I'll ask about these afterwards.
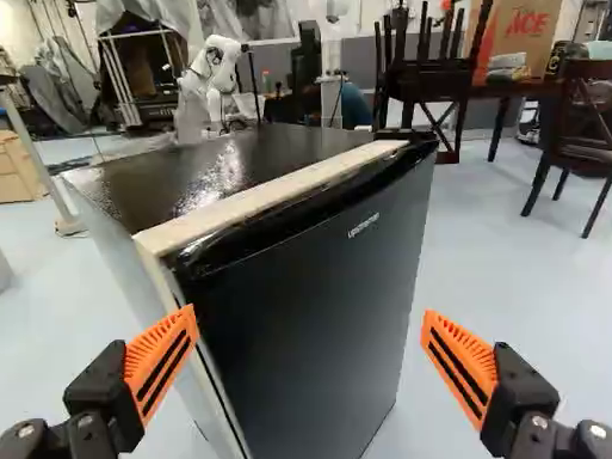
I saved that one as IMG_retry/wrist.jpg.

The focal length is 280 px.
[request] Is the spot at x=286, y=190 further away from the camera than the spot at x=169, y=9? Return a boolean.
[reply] false
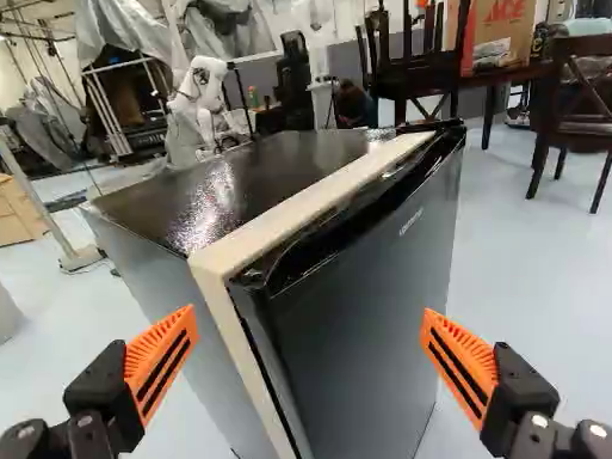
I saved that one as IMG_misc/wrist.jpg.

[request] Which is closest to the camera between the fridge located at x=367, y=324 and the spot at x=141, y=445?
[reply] the fridge located at x=367, y=324
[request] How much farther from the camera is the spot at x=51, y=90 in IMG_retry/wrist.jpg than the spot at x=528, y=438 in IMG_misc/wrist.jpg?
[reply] 6.1 metres
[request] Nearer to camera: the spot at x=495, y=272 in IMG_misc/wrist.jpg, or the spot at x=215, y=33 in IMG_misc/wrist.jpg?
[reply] the spot at x=495, y=272 in IMG_misc/wrist.jpg
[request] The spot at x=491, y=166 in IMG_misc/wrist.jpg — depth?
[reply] 2.5 metres
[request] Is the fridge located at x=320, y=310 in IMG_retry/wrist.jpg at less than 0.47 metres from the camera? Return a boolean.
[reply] true
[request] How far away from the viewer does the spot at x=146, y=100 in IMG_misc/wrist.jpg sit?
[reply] 5.1 metres
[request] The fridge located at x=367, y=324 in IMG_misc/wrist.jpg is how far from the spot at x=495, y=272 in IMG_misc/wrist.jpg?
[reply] 1.3 metres
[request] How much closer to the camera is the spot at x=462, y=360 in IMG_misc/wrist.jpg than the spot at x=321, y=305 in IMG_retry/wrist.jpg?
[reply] 0.2 metres
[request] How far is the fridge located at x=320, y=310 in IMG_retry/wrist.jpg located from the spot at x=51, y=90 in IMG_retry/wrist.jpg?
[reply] 8.5 metres
